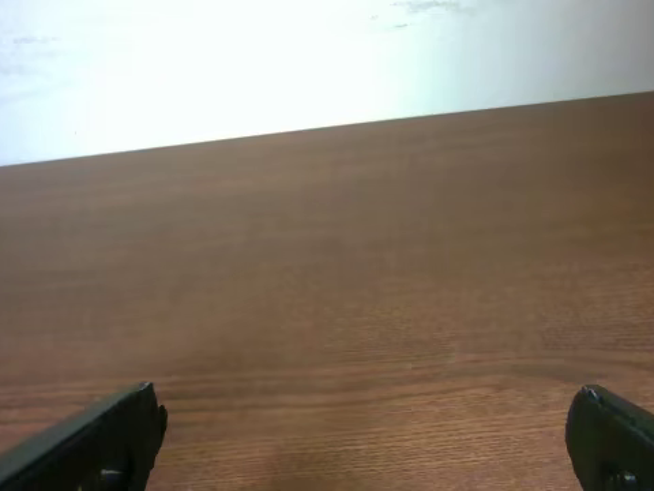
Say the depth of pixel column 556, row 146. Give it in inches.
18.4 inches
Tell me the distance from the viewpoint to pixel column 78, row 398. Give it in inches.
11.7 inches
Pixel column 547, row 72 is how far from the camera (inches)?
21.5 inches
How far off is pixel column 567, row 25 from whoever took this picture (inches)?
20.1 inches
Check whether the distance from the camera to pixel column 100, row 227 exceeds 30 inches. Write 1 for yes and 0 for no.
0
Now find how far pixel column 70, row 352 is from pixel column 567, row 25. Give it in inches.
24.2 inches
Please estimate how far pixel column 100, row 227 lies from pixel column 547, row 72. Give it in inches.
22.0 inches
